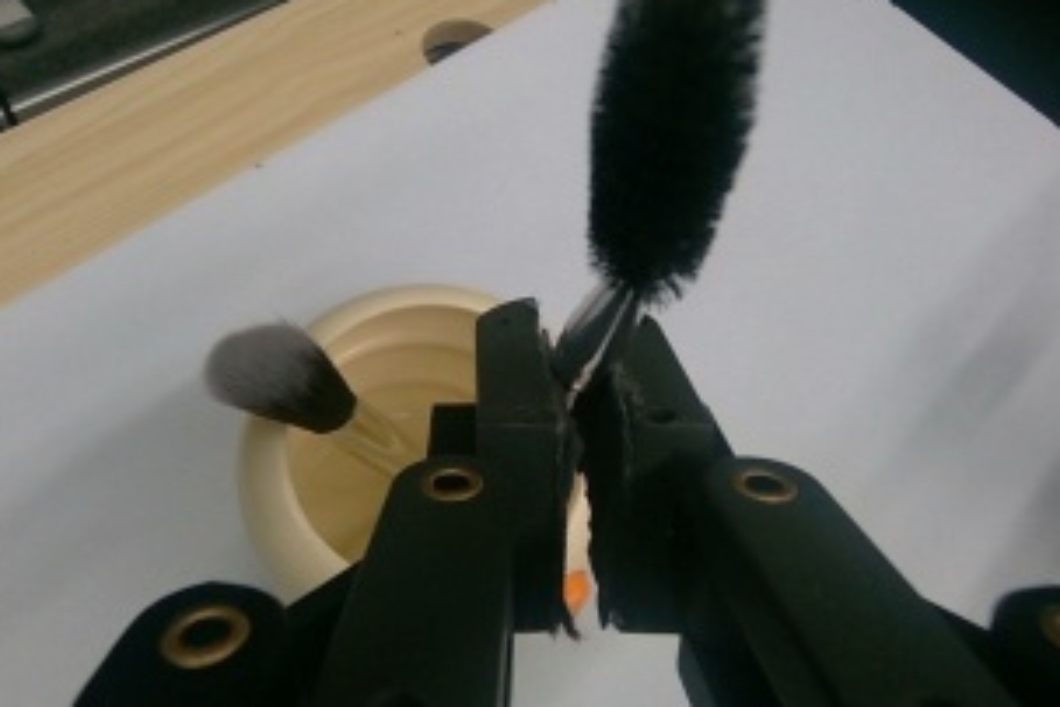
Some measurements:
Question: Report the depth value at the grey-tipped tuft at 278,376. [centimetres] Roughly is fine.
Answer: 17 centimetres or so.

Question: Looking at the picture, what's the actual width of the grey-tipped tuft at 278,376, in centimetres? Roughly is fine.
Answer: Around 2 centimetres across.

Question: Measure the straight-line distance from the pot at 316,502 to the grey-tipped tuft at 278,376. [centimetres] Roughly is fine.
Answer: I'd say 4 centimetres.

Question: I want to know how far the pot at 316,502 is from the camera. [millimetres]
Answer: 190 millimetres from the camera.

